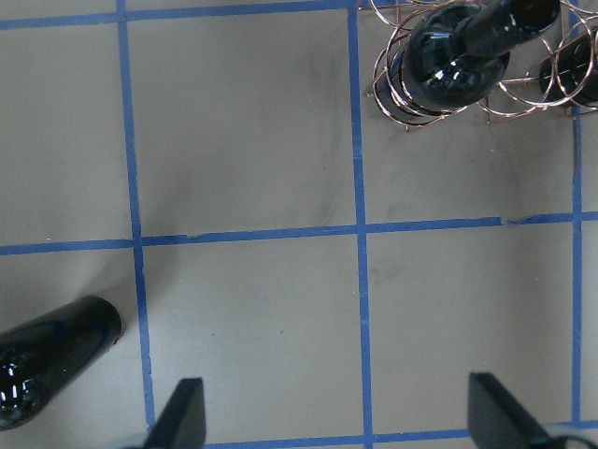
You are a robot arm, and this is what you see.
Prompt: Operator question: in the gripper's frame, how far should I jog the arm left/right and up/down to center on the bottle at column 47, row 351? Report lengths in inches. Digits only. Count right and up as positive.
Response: [-8.5, -2.3]

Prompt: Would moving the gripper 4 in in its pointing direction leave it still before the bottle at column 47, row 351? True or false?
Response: True

